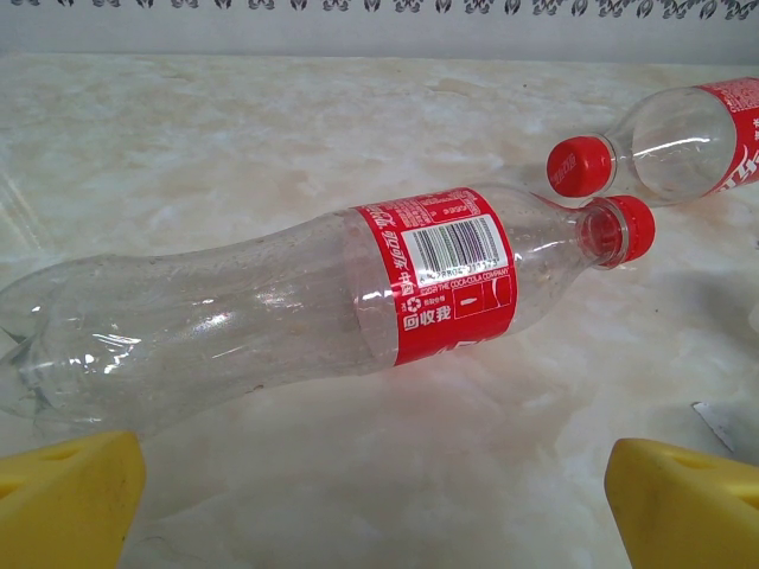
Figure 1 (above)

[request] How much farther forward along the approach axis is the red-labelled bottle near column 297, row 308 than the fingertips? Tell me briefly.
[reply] 6.4 cm along the approach axis.
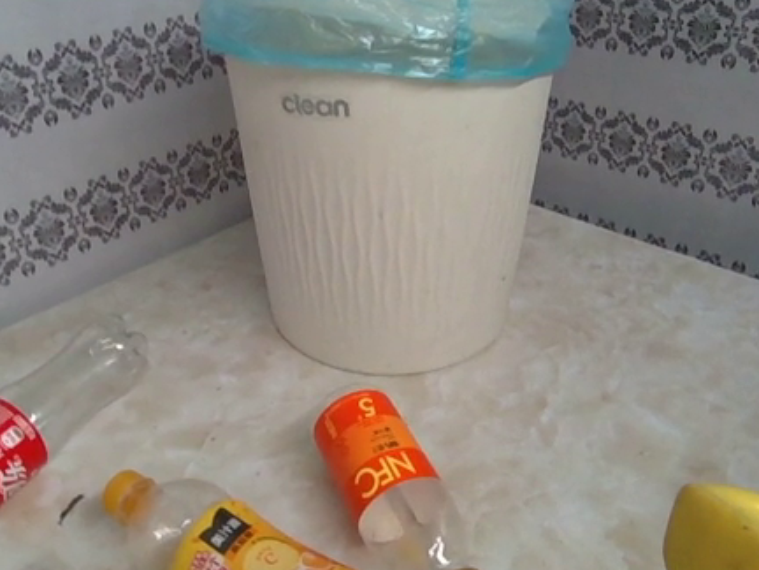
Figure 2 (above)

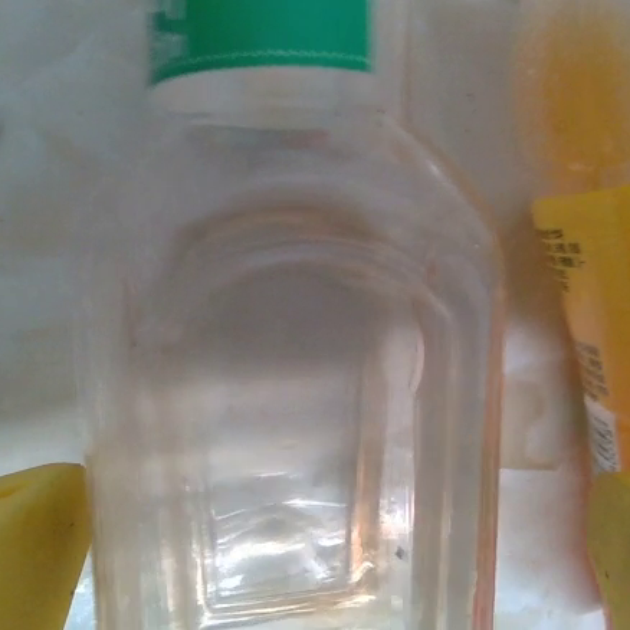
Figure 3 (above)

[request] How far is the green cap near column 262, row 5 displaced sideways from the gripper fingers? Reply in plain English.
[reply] Roughly 1.0 cm left for the green cap near column 262, row 5.
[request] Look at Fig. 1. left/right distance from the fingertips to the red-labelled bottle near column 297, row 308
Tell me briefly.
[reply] About 2.5 cm left.
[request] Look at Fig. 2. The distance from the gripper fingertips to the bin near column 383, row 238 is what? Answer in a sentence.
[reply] That's about 39.9 cm.
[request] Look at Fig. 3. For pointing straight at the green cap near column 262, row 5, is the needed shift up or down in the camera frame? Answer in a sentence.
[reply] Shift up.
